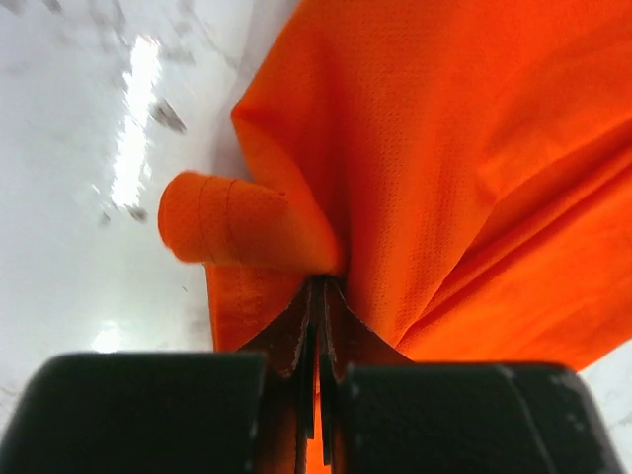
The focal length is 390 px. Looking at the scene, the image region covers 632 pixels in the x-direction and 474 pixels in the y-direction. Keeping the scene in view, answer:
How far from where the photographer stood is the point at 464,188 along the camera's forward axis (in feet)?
0.439

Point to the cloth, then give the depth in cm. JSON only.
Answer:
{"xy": [444, 168], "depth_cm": 13.0}

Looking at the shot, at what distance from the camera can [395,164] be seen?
0.124 meters

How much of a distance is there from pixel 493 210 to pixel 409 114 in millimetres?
53

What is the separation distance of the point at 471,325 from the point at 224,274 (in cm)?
10.5

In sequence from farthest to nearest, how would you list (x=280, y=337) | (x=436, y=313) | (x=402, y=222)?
(x=436, y=313) > (x=402, y=222) > (x=280, y=337)

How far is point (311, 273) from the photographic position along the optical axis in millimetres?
137

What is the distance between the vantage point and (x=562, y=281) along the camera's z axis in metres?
0.168

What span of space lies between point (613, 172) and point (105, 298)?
195mm

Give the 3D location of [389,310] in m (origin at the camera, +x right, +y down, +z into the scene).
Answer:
(0.026, 0.027, 0.146)

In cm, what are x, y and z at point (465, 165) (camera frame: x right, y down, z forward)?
(4.9, -2.5, 13.1)

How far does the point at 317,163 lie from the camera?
127 mm

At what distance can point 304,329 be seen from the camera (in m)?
0.093

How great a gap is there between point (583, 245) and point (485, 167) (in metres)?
0.066

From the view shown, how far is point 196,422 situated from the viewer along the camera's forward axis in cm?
3.0

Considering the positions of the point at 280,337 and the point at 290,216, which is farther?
the point at 290,216

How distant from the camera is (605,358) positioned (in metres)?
0.213

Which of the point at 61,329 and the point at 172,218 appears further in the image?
the point at 61,329
